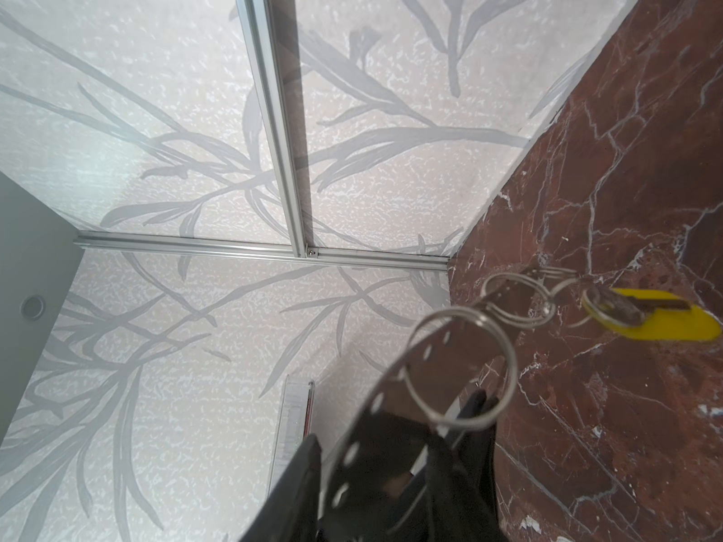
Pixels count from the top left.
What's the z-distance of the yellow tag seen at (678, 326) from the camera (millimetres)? Approximately 238 millimeters
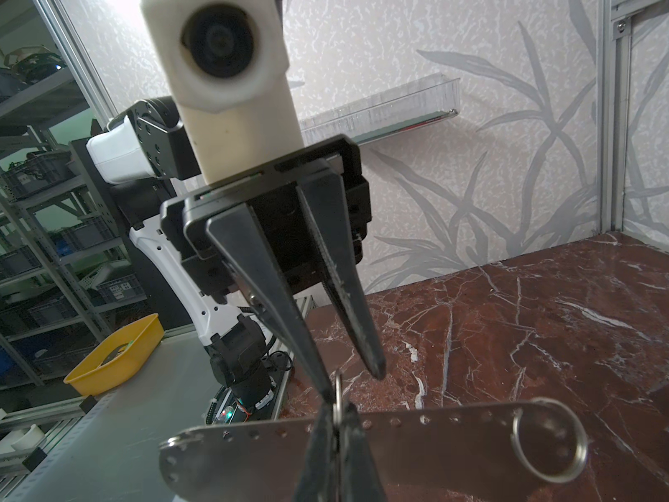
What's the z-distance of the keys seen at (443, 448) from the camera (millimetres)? Approximately 99 millimeters
